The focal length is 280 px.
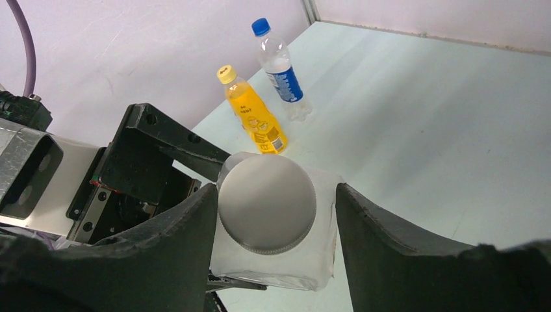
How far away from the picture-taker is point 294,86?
567 millimetres

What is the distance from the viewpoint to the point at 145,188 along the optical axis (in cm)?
20.2

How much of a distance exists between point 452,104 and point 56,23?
0.799 m

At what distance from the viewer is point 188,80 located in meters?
0.780

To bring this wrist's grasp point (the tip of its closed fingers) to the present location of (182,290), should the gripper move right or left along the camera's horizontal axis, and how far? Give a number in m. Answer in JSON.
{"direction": "left", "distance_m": 0.032}

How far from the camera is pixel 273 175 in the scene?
109 millimetres

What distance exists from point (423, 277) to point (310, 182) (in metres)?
0.058

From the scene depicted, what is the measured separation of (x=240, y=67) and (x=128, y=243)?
838 mm

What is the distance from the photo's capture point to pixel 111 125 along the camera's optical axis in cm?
71.2

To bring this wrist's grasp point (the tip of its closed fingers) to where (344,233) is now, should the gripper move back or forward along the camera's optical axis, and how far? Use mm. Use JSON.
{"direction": "back", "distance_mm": 22}

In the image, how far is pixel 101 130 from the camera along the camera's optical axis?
702 mm

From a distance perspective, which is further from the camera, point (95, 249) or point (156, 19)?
point (156, 19)

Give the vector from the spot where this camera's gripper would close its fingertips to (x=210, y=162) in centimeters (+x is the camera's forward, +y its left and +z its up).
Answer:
(6.1, 5.0, 1.4)

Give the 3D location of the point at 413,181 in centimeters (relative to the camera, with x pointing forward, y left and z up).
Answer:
(45.2, -22.0, -4.1)

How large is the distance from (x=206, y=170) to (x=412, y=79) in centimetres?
52.6

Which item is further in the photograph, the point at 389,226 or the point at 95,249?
the point at 389,226

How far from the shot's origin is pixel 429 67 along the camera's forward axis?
59.1 cm

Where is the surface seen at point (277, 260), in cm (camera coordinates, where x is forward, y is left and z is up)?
(16.1, 0.0, -6.0)

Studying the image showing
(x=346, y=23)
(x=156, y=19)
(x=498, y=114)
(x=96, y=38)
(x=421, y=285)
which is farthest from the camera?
(x=346, y=23)

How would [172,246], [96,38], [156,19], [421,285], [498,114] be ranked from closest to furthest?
[421,285] < [172,246] < [498,114] < [96,38] < [156,19]

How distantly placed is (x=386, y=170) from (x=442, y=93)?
20.3 centimetres

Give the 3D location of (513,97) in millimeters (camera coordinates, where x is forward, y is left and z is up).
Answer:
(472, -403, 100)

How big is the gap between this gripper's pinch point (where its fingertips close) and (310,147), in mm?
440

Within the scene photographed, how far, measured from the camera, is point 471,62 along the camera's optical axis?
1.823 ft

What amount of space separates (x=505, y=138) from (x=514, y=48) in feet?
0.791

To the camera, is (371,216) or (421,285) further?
(371,216)

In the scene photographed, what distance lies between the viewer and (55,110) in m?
0.629
